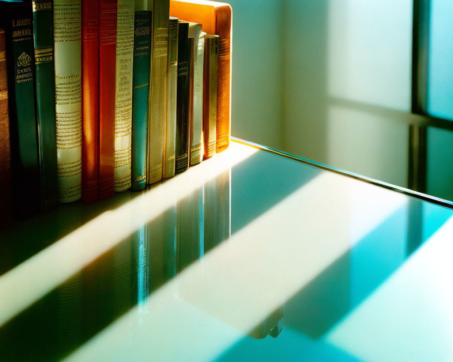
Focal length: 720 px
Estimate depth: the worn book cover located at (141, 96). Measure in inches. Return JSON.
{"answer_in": 34.1}
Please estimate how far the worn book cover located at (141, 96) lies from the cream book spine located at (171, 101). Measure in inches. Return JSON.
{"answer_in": 2.0}
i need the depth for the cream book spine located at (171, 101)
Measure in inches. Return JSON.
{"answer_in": 35.7}
